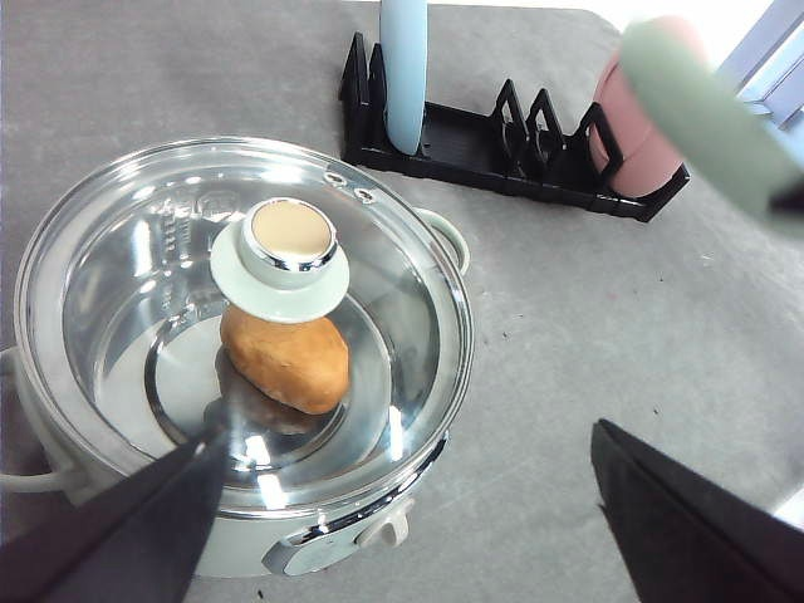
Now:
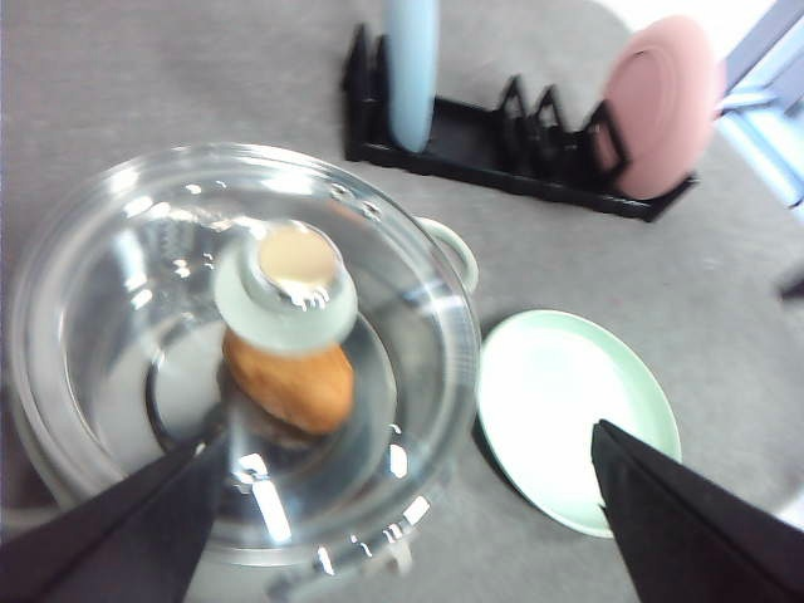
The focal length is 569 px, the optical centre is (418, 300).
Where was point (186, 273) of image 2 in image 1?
[187, 265]
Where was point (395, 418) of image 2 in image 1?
[391, 400]
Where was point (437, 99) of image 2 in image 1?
[432, 104]
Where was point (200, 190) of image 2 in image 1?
[200, 181]
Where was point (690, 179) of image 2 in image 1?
[682, 176]
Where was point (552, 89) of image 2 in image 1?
[542, 94]
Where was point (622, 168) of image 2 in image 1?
[613, 168]
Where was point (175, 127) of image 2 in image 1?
[177, 134]
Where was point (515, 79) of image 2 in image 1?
[507, 85]
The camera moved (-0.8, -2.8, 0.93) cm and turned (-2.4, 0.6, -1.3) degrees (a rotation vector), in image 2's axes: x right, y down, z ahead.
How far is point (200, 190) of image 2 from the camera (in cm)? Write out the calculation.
Same point in image 1: (200, 181)
Lens distortion: small
Without the rotation = (200, 181) rotated by (2.4, -0.6, 1.3) degrees = (194, 150)
Shift in y = 150 - 190 = -40 px
Pixels from centre = 150 - 300 = -150 px
Depth = (focal length * move down - pixels from centre * move ahead) / shift = (569 * (-2.8) - (-150) * 0.93) / (-40) = (-1593.2 - (-139.5)) / (-40) = -1453.7 / (-40) = 36.3 cm
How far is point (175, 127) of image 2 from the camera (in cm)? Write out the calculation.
Same point in image 1: (177, 134)
Lens distortion: small
Without the rotation = (177, 134) rotated by (2.4, -0.6, 1.3) degrees = (171, 101)
Shift in y = 101 - 127 = -26 px
Pixels from centre = 101 - 300 = -199 px
Depth = (focal length * move down - pixels from centre * move ahead) / shift = (569 * (-2.8) - (-199) * 0.93) / (-26) = (-1593.2 - (-185.07)) / (-26) = -1408.13 / (-26) = 54.2 cm
